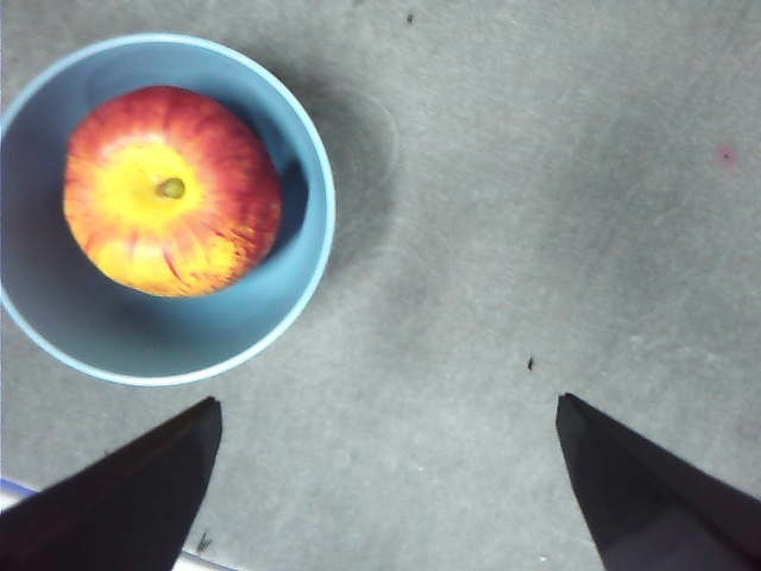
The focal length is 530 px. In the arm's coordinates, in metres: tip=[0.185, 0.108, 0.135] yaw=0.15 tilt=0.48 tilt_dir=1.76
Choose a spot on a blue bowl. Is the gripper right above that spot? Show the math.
Blue bowl: pixel (117, 333)
Spot straight below the gripper: (396, 378)
Gap right in the picture: about -0.104 m
Gap up in the picture: about 0.019 m
Picture right, in the arm's axes = (cos(yaw), sin(yaw)) = (cos(0.15), sin(0.15)) = (0.989, 0.149)
Picture up, in the arm's axes = (-sin(yaw), cos(yaw)) = (-0.149, 0.989)
Move = gap right * picture right + gap up * picture up = -0.104 * (0.989, 0.149) + 0.019 * (-0.149, 0.989) = (-0.106, 0.003) m
Target = tip + move = (0.185, 0.108) + (-0.106, 0.003) = (0.079, 0.111) m
Length of the move = sqrt((-0.106)^2 + 0.003^2) = 0.106 m
Lined up (within 0.02 m)? 0.106 >= 0.02, so no
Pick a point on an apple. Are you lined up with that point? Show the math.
Apple: pixel (173, 199)
Spot straight below the gripper: (396, 378)
Gap right in the picture: about -0.073 m
Gap up in the picture: about 0.063 m
Picture right, in the arm's axes = (cos(yaw), sin(yaw)) = (cos(0.15), sin(0.15)) = (0.989, 0.149)
Picture up, in the arm's axes = (-sin(yaw), cos(yaw)) = (-0.149, 0.989)
Move = gap right * picture right + gap up * picture up = -0.073 * (0.989, 0.149) + 0.063 * (-0.149, 0.989) = (-0.082, 0.051) m
Target = tip + move = (0.185, 0.108) + (-0.082, 0.051) = (0.103, 0.159) m
Length of the move = sqrt((-0.082)^2 + 0.051^2) = 0.097 m
Lined up (within 0.02 m)? 0.097 >= 0.02, so no
